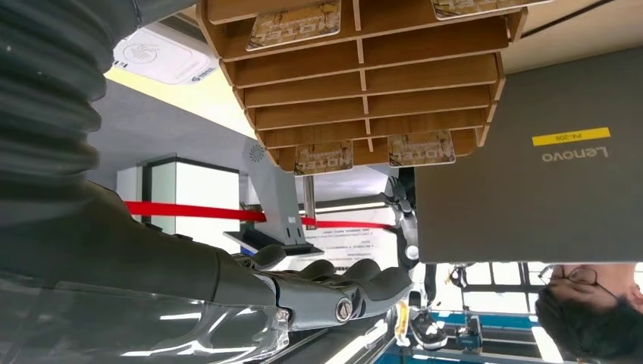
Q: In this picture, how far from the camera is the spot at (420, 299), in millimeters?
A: Estimated at 1956 millimeters.
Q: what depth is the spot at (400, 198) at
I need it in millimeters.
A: Estimated at 2103 millimeters.
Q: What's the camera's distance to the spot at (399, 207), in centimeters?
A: Its depth is about 208 centimeters.
